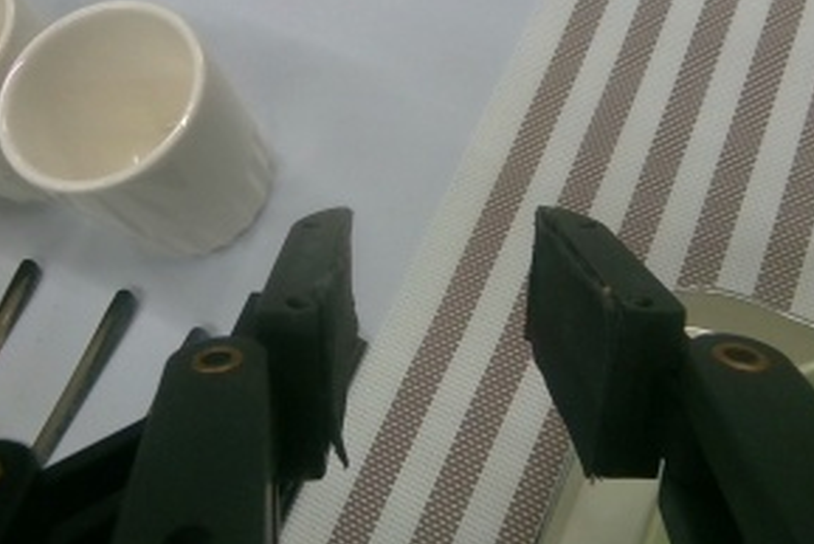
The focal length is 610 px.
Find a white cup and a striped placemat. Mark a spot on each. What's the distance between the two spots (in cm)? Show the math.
White cup: pixel (128, 133), depth ~ 22.3 cm
Striped placemat: pixel (739, 108), depth ~ 21.8 cm
Gap in the image plane ~ 22.1 cm
Depth gap = 22.3 - 21.8 = 0.5 cm
Total distance = sqrt(gap in the image plane**2 + depth gap**2) = sqrt(22.1**2 + 0.5**2) = 22.1 cm
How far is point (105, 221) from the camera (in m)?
0.188
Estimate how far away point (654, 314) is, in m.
0.070
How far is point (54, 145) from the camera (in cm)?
18.9
